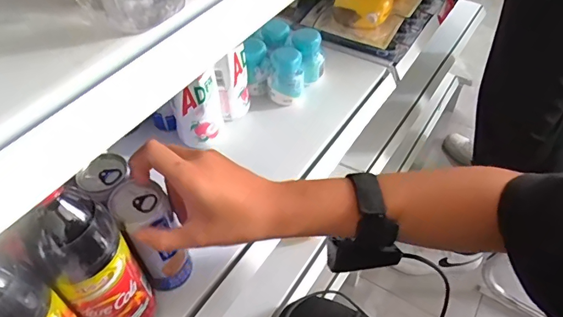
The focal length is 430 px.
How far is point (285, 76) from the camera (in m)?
0.620
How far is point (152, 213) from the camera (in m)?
0.397
